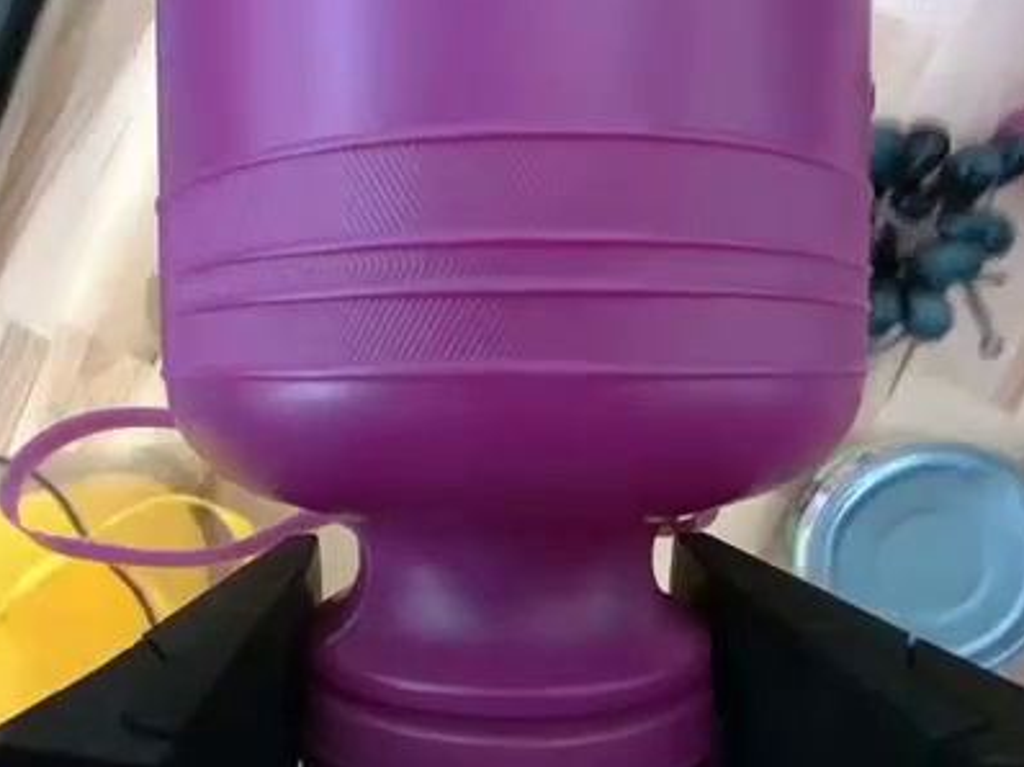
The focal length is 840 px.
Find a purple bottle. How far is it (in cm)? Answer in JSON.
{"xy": [515, 202], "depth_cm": 7.0}
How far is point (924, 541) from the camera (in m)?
0.286
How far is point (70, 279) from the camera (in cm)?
33.7
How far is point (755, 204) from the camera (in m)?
0.074
